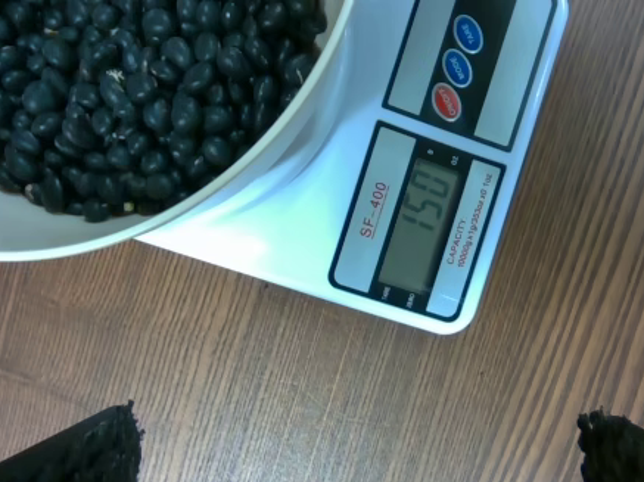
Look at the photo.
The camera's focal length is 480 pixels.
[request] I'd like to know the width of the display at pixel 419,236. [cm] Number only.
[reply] 2.0
